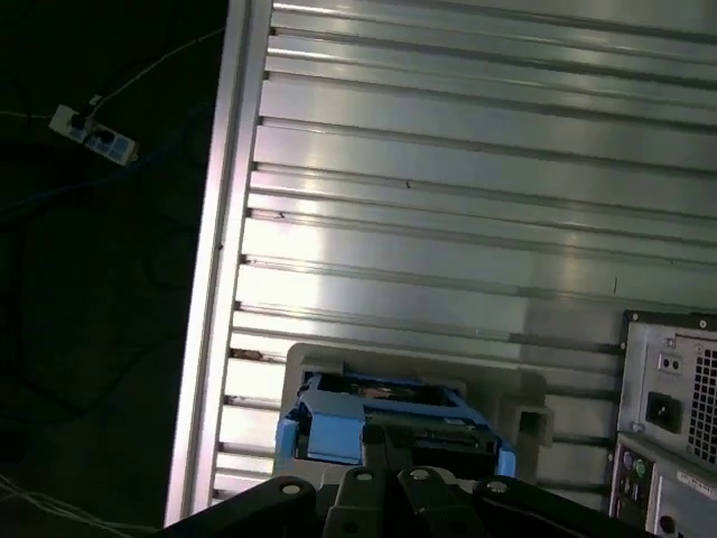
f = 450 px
The disk at (387, 414) — depth? Say it as you would aloud. Answer: Twenty-five centimetres.
What's the camera depth reading for the spot at (143, 56)? Say it as you would aloud. Answer: One hundred twenty-one centimetres.
Distance between the disk at (387, 414) and the spot at (557, 462) please
Say it as you would aloud. Answer: Twenty-one centimetres.
Determine the additional camera distance of the spot at (30, 474) over the spot at (557, 462). Say it as you would aloud. Answer: Eighty-one centimetres.
